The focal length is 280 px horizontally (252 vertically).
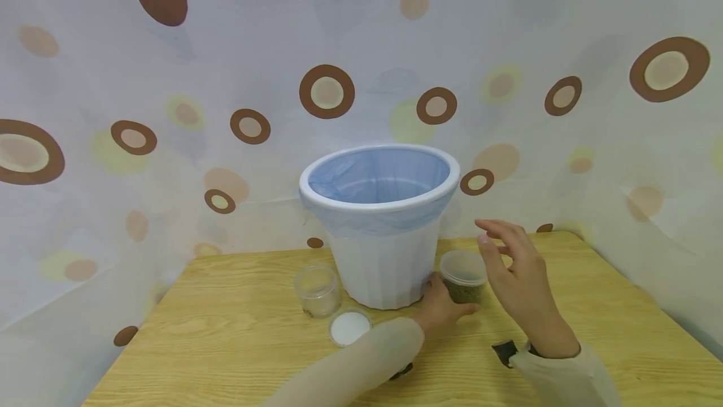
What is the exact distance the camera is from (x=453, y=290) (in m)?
0.518

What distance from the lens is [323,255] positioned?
0.694 meters

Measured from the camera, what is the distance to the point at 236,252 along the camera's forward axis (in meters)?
0.745

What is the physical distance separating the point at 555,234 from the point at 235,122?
31.16 inches

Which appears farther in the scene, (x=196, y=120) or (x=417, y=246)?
(x=196, y=120)

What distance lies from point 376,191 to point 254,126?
283 mm

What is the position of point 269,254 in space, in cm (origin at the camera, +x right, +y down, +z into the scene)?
(-22.2, 14.3, 72.9)

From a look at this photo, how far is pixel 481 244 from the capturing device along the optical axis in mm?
328

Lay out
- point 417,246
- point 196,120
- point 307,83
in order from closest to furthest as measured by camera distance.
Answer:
point 417,246, point 307,83, point 196,120

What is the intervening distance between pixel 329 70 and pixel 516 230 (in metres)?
0.409

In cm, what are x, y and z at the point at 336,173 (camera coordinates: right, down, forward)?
(-3.7, -7.0, 55.8)

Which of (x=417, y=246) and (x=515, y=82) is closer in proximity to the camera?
(x=417, y=246)

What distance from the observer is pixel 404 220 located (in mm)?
391

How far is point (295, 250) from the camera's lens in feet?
2.389

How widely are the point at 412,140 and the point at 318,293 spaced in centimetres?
38.7

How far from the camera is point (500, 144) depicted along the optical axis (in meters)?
0.568

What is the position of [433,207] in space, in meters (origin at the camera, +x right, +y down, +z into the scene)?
(0.114, 0.005, 0.403)

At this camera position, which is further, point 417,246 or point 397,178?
point 397,178

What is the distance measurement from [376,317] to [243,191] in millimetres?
414

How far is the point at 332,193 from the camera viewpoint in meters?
0.529

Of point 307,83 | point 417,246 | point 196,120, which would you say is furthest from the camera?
point 196,120

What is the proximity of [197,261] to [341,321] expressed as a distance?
0.453m

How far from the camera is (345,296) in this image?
0.581m
